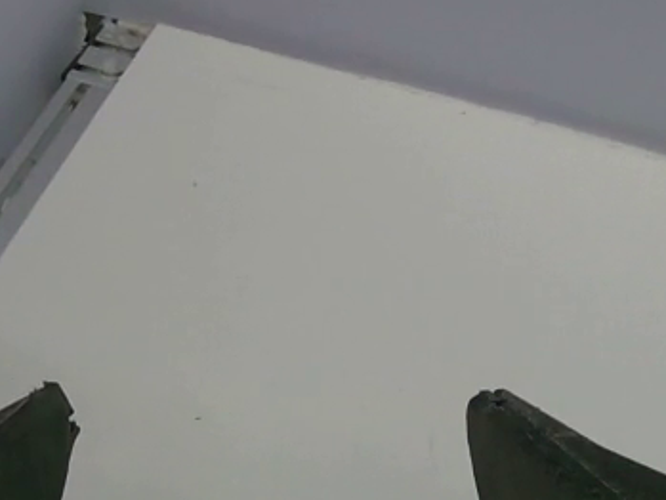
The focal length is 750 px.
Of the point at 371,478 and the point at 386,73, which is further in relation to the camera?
the point at 386,73

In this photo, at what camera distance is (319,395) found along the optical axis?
382mm

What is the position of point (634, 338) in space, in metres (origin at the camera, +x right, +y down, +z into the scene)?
(0.174, 0.052, 0.436)

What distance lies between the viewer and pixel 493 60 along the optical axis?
0.53 meters

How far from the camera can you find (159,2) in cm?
56.2

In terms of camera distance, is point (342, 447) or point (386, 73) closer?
point (342, 447)

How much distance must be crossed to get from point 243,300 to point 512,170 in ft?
0.69

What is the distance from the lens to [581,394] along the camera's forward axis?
0.41m

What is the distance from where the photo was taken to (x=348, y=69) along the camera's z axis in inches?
22.25

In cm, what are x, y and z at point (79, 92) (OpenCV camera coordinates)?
(-18.0, -11.1, 52.9)

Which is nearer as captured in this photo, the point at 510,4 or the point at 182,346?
the point at 182,346

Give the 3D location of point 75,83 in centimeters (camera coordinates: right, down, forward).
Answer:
(-18.4, -11.8, 53.4)

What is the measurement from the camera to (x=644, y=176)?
20.66 inches

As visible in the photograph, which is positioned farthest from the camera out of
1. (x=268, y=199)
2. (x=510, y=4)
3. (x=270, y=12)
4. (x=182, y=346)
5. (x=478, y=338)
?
(x=270, y=12)

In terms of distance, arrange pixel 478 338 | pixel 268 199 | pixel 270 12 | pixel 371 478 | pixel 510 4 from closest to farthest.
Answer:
pixel 371 478, pixel 478 338, pixel 268 199, pixel 510 4, pixel 270 12

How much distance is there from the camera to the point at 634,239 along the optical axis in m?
0.48

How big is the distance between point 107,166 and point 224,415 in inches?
7.34

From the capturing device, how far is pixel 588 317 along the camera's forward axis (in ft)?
1.44

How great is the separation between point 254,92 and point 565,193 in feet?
0.72

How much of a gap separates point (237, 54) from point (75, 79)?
0.385ft

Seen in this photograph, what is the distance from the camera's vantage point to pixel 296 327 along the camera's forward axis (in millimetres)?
408

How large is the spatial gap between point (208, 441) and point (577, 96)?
0.35m

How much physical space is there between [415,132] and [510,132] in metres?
0.07
